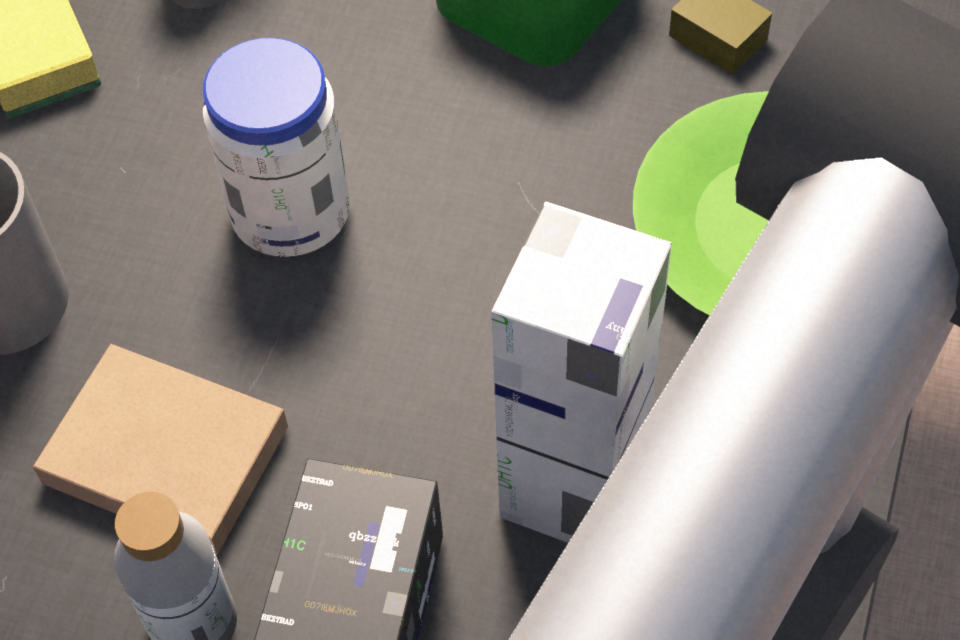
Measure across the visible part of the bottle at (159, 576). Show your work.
Real span ≈ 4.6 cm
Edges: (125, 590), (215, 554)
Span in pixels = sqrt((215 - 125)^2 + (590 - 554)^2) = 97 px
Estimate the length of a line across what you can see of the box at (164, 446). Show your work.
Real span ≈ 11.3 cm
Edges: (70, 409), (255, 483)
Span in pixels = sqrt((255 - 70)^2 + (483 - 409)^2) = 199 px
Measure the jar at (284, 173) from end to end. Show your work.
Real span ≈ 13.4 cm
Edges: (251, 40), (305, 253)
Span in pixels = sqrt((305 - 251)^2 + (253 - 40)^2) = 220 px
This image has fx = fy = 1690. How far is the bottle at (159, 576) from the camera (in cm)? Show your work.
Distance = focal length * real span / span in pixels = 1690 * 4.6 / 97 = 80.1 cm
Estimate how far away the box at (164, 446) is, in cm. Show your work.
Distance = focal length * real span / span in pixels = 1690 * 11.3 / 199 = 96.0 cm
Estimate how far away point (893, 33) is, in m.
0.575
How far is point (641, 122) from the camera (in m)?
1.065
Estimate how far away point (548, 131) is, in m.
1.064
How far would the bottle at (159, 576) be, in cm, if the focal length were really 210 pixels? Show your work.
Distance = focal length * real span / span in pixels = 210 * 4.6 / 97 = 10.0 cm
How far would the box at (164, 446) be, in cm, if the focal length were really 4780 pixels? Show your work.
Distance = focal length * real span / span in pixels = 4780 * 11.3 / 199 = 271.4 cm
